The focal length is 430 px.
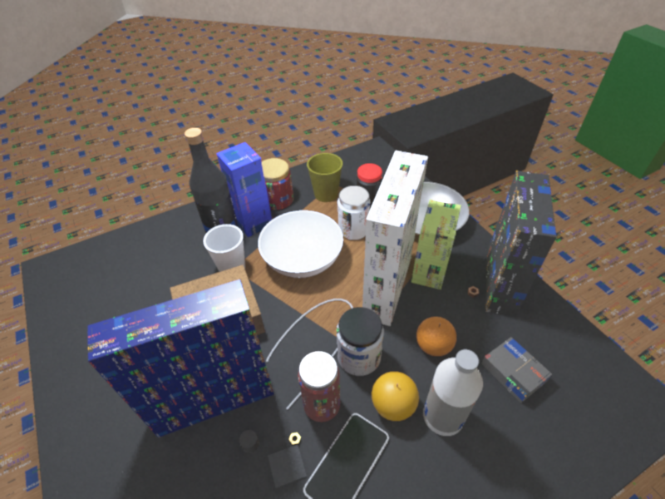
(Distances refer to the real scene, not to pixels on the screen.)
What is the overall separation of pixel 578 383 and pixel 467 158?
1583 mm

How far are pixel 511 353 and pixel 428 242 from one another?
0.826ft

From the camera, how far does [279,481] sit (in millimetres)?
682

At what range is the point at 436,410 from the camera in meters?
0.679

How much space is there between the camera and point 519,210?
0.749 m

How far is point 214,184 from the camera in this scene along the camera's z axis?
34.52 inches

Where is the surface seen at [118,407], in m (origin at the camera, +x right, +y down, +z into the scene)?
(-0.381, 0.282, 0.773)

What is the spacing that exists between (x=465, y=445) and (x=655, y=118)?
2357mm

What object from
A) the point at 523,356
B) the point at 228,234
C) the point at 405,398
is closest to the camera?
the point at 405,398

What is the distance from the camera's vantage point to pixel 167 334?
21.96 inches

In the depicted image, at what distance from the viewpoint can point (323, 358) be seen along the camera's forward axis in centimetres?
67.7

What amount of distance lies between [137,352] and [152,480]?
0.896 ft

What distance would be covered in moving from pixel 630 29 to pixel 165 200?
2637 millimetres

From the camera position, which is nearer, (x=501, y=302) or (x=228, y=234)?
(x=501, y=302)

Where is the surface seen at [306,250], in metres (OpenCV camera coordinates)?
(-0.061, 0.003, 1.008)

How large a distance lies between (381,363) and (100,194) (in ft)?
7.407

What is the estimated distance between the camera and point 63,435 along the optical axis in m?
0.743

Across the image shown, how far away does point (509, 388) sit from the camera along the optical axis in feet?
2.528

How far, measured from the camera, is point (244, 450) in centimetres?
70.9

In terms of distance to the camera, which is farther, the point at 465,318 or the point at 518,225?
the point at 465,318

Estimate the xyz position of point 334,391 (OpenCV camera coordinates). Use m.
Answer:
(0.003, 0.221, 0.677)

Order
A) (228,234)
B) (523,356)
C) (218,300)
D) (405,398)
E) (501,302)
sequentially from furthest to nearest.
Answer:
(228,234) → (501,302) → (523,356) → (405,398) → (218,300)

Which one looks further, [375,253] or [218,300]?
[375,253]
